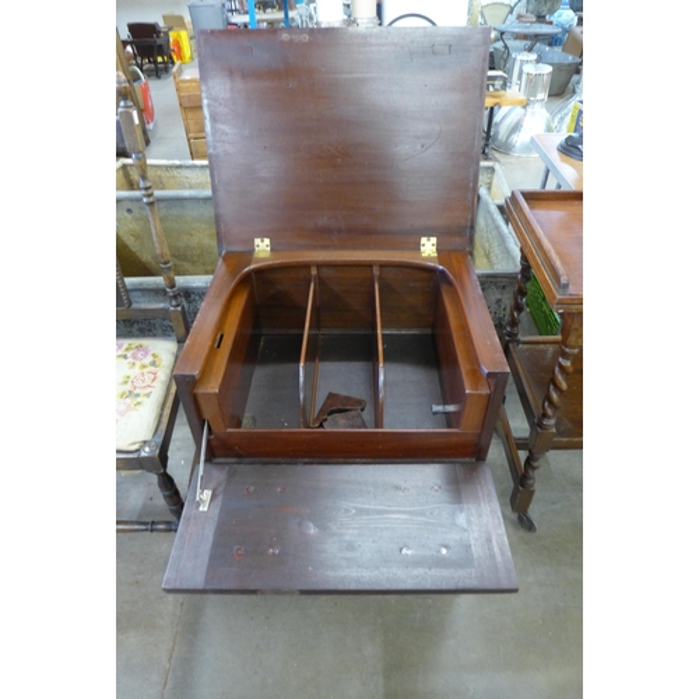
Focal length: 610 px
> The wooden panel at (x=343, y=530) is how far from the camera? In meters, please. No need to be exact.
0.97
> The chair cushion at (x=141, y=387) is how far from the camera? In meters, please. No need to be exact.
1.35
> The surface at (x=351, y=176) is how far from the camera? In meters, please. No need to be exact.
1.27
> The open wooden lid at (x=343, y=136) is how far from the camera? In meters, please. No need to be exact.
1.25
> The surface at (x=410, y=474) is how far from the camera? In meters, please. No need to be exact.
1.05
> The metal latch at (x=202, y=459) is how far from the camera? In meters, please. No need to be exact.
1.02
